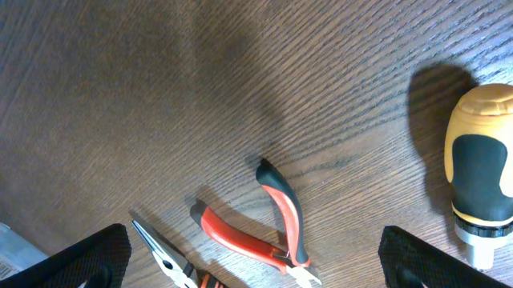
> Which direction, right or left from the camera's perspective, does the pliers located at (244, 244) travel if someone pushes it directly toward the screwdriver located at (478, 163)?
Right.
> With only the camera's flash as light, would the screwdriver located at (478, 163) receive less flash light than the pliers located at (244, 244)?
No.
> For a vector drawn from the screwdriver located at (478, 163) to the pliers located at (244, 244) in image coordinates, does its horizontal component point left or right?
Left.
> A shout from the camera bounces off each object. Which of the pliers located at (244, 244) or the screwdriver located at (478, 163) sends its echo back slower?
The pliers.
